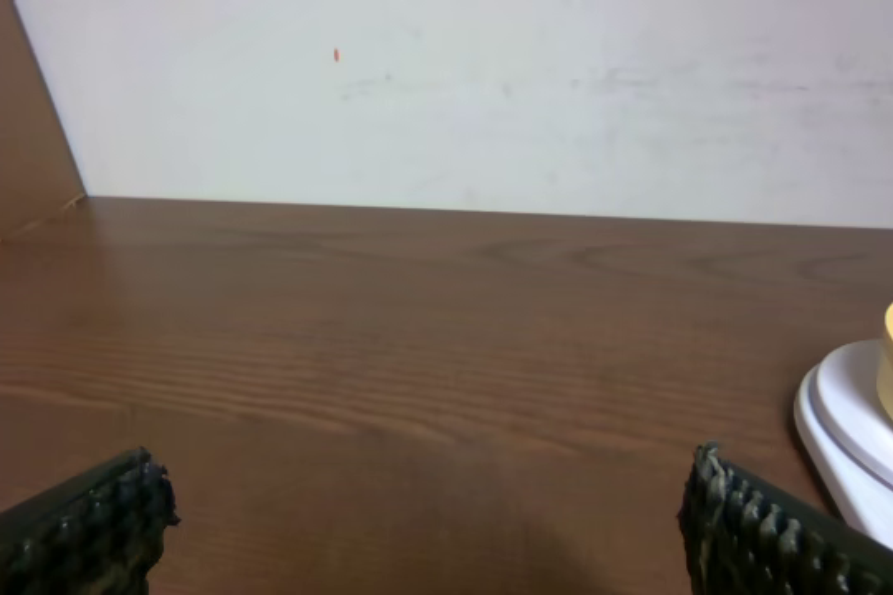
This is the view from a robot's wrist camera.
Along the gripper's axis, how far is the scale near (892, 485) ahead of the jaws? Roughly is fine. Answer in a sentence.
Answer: The fingertips would come level with the scale near (892, 485) after a forward move of 12 centimeters.
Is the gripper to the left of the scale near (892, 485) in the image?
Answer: yes
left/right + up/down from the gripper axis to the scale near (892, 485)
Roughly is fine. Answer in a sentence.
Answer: Aligning the claw with the scale near (892, 485) in the gripper's own frame takes 22 centimeters right and 12 centimeters down.
